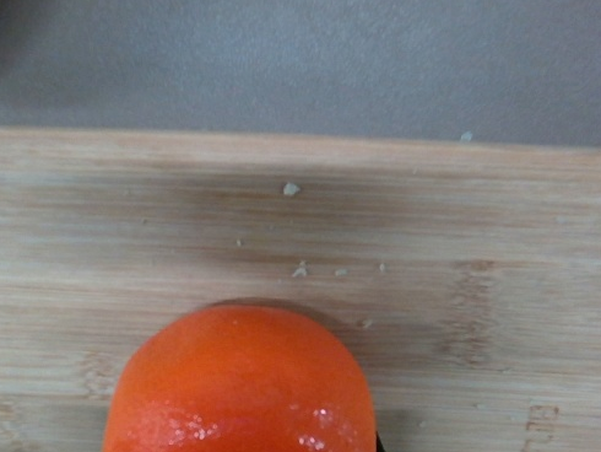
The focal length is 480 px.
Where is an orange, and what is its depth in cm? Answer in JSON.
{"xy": [241, 440], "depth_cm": 10.5}
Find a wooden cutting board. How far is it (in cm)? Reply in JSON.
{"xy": [483, 274], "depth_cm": 14.8}
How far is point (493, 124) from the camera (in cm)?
14.8
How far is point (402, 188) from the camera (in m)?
0.142
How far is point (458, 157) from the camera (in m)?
0.139
